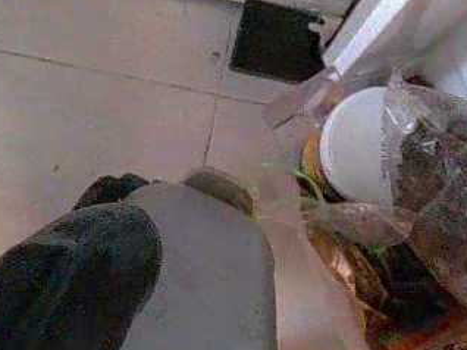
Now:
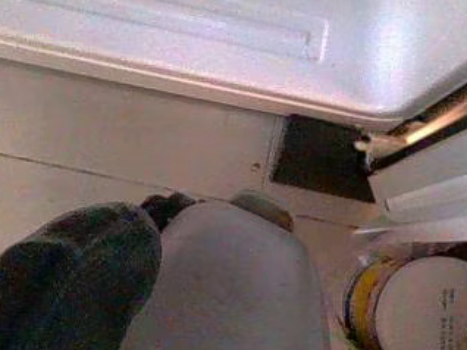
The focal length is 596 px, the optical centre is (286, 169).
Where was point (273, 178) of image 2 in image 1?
[232, 66]
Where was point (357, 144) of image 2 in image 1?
[311, 26]
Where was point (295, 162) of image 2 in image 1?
[253, 49]
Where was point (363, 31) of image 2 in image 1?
out of view
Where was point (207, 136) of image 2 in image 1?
[170, 27]
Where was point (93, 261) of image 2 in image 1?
on the gripper
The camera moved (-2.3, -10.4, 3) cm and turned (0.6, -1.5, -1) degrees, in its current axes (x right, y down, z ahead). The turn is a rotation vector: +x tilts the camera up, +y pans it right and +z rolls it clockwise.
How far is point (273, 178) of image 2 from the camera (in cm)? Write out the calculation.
In image 1: (232, 66)
Lens distortion: small
With the camera's turn undone = (232, 66) rotated by (-0.6, 1.5, 1) degrees = (250, 72)
Disparity in y = 72 − 178 = -106 px
Pixels from centre = 72 − 169 = -97 px
Depth = (focal length × move down − pixels from centre × move ahead) / disparity = (596 × (-10.4) − (-97) × 3) / (-106) = (-6198.4 − (-291)) / (-106) = -5907.4 / (-106) = 55.7 cm
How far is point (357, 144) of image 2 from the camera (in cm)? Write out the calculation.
In image 1: (311, 26)
Lens distortion: small
With the camera's turn undone = (311, 26) rotated by (-0.6, 1.5, 1) degrees = (329, 33)
Disparity in y = 33 − 144 = -111 px
Pixels from centre = 33 − 169 = -136 px
Depth = (focal length × move down − pixels from centre × move ahead) / disparity = (596 × (-10.4) − (-136) × 3) / (-111) = (-6198.4 − (-408)) / (-111) = -5790.4 / (-111) = 52.2 cm
